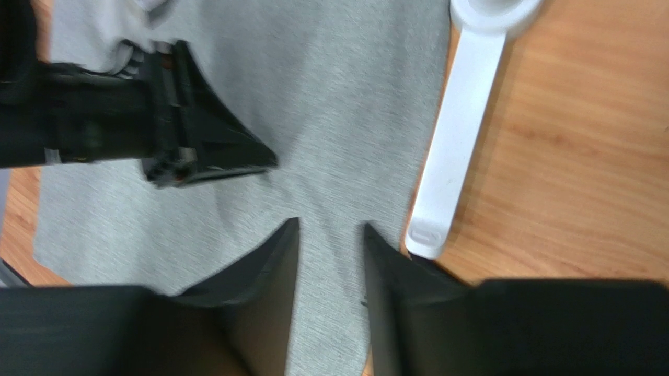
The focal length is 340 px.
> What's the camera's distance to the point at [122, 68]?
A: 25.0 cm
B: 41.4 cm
A
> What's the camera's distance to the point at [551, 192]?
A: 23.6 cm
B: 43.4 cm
A
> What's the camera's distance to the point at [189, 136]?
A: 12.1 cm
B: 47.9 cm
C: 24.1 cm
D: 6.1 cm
C
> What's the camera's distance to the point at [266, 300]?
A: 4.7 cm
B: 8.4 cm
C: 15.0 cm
B
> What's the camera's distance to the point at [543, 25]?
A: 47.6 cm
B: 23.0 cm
B
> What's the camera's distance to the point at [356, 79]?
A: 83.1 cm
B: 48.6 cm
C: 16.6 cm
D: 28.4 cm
D
